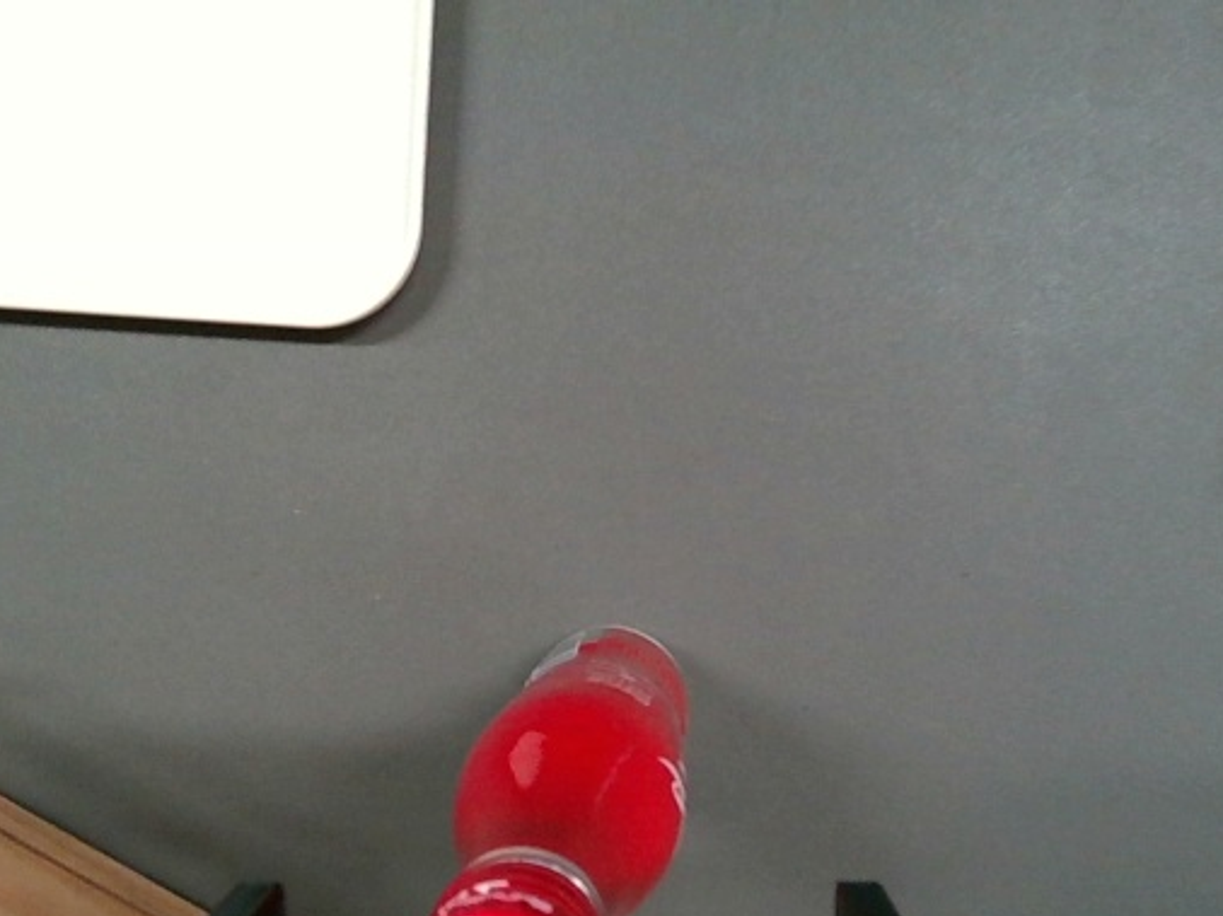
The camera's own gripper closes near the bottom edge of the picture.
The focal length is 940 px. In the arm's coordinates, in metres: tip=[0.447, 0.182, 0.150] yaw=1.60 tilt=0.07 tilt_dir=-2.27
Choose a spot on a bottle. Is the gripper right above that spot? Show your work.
Bottle: at (559, 820)
Going straight down, the gripper lands at: (549, 901)
Error right in the image ≈ -0.001 m
Error up in the image ≈ 0.005 m
Image right, in the arm's axes = (cos(yaw), sin(yaw)) = (cos(1.60), sin(1.60)) = (-0.029, 1.000)
Image up, in the arm's axes = (-sin(yaw), cos(yaw)) = (-1.000, -0.029)
Move = error right × image right + error up × image up = -0.001 × (-0.029, 1.000) + 0.005 × (-1.000, -0.029) = (-0.005, -0.001) m
New position = tip + move = (0.447, 0.182) + (-0.005, -0.001) = (0.442, 0.181) m
Length of the move = √((-0.005)² + (-0.001)²) = 0.005 m
Lined up (within 0.02 m)? 0.005 < 0.02, so yes
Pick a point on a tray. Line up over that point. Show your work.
Tray: at (136, 143)
Going straight down, the gripper lands at: (549, 901)
Error right in the image ≈ -0.152 m
Error up in the image ≈ 0.188 m
Image right, in the arm's axes = (cos(yaw), sin(yaw)) = (cos(1.60), sin(1.60)) = (-0.029, 1.000)
Image up, in the arm's axes = (-sin(yaw), cos(yaw)) = (-1.000, -0.029)
Move = error right × image right + error up × image up = -0.152 × (-0.029, 1.000) + 0.188 × (-1.000, -0.029) = (-0.184, -0.157) m
New position = tip + move = (0.447, 0.182) + (-0.184, -0.157) = (0.263, 0.025) m
Length of the move = √((-0.184)² + (-0.157)²) = 0.242 m
Lined up to begin with (within 0.02 m)? 0.242 ≥ 0.02, so no
